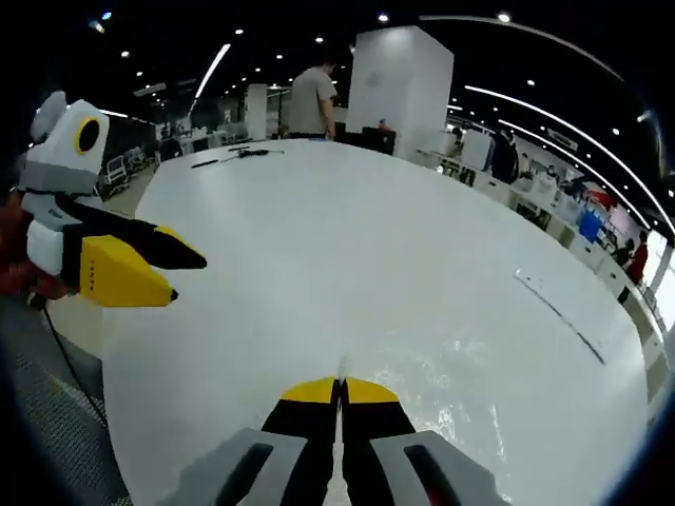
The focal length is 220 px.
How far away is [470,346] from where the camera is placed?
0.626ft

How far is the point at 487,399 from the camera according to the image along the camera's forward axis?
14.2 centimetres

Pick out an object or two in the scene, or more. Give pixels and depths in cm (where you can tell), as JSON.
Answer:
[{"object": "clear plastic zip bag", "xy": [470, 370]}, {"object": "person", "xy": [311, 100], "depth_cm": 158.1}, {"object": "white pillar", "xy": [396, 74]}, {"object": "white table", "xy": [315, 241], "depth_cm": 31.3}]

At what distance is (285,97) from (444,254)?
17.982ft

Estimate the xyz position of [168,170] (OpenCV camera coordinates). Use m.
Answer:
(-0.752, -0.426, 0.694)

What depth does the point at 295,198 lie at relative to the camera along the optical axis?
44.0 cm

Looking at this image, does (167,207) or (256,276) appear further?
(167,207)

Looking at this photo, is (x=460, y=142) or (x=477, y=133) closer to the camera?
(x=477, y=133)

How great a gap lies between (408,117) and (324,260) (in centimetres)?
231.3

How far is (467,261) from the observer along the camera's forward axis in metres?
0.319

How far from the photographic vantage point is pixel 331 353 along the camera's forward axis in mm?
178

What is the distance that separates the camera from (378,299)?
23.5 cm

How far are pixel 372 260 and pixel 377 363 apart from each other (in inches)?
5.84

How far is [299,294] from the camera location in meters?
0.228

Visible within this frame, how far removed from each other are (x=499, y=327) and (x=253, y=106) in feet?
18.426

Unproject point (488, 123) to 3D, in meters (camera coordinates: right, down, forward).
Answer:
(3.555, -3.393, 3.531)

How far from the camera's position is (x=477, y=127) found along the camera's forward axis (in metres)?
3.449

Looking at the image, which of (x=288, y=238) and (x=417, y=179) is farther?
(x=417, y=179)
